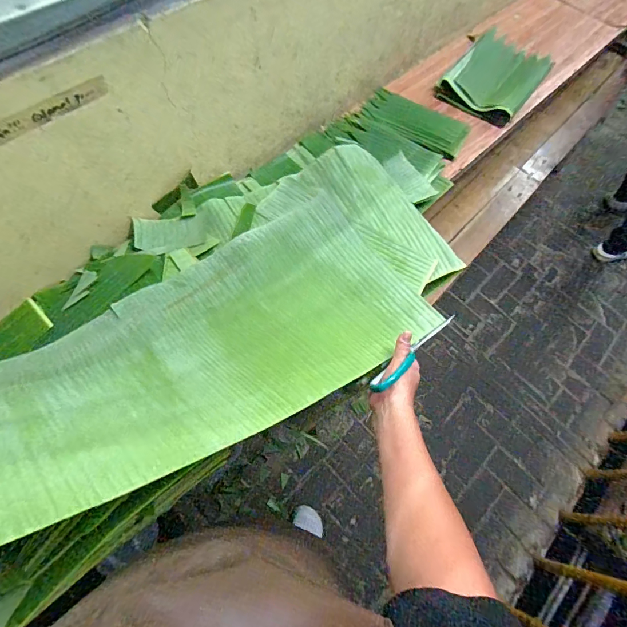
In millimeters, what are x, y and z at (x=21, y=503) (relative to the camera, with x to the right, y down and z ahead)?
(-249, 161, 313)

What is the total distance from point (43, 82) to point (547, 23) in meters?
1.243

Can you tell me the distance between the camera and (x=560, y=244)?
1.677 m

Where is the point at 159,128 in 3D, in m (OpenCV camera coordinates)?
(-0.238, -0.286, 0.568)

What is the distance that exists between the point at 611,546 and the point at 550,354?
671 millimetres

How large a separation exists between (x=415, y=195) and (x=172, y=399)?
618 millimetres

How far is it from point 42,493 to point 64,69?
46.7cm

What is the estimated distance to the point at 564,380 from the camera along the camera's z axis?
145.8 cm

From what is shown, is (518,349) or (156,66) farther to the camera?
(518,349)

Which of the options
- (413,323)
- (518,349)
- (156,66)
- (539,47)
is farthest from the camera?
(518,349)

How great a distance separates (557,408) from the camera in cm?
144.7

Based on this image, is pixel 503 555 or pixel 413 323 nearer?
pixel 413 323

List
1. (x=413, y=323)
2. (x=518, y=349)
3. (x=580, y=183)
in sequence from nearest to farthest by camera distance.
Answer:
(x=413, y=323) < (x=518, y=349) < (x=580, y=183)

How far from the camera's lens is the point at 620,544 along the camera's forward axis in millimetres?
1172

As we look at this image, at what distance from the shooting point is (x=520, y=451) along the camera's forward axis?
4.214 feet

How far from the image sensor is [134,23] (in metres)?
0.457

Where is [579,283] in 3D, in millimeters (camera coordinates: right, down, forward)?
(1150, -130, 1591)

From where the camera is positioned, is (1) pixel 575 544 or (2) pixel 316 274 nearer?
(2) pixel 316 274

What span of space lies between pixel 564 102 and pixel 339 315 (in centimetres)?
138.1

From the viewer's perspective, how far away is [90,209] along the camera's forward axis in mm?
579

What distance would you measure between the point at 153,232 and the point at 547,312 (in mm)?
1593

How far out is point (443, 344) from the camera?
57.20 inches

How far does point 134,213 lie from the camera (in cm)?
64.5
